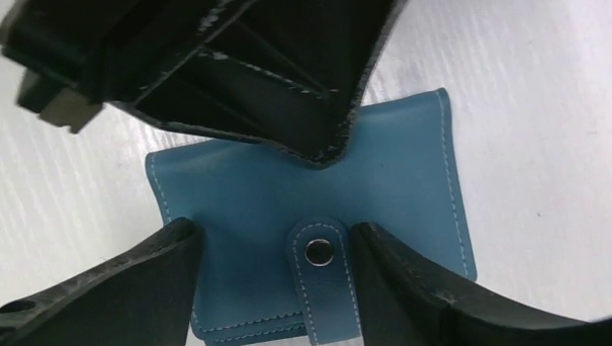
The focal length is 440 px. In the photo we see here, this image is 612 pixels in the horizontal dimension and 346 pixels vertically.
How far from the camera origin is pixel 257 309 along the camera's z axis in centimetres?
15.9

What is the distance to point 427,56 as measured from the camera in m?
0.16

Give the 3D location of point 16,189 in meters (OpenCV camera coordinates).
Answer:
(-0.116, 0.007, 0.167)

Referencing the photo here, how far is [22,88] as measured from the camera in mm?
64

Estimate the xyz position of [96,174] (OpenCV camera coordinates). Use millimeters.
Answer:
(-82, 1, 166)

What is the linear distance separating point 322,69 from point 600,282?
14.0 centimetres

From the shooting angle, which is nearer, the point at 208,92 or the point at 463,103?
the point at 208,92

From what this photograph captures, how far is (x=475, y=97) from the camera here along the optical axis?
162 mm

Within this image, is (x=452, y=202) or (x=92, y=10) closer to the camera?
(x=92, y=10)

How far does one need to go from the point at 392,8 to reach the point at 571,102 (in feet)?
0.35

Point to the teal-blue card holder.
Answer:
(311,189)

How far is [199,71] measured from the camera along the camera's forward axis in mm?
101

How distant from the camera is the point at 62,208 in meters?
0.17

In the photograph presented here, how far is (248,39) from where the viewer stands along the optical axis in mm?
96

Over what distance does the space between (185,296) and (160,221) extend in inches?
1.92

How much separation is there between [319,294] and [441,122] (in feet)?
0.24

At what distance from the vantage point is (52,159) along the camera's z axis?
16.5 cm

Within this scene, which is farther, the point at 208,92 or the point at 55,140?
the point at 55,140
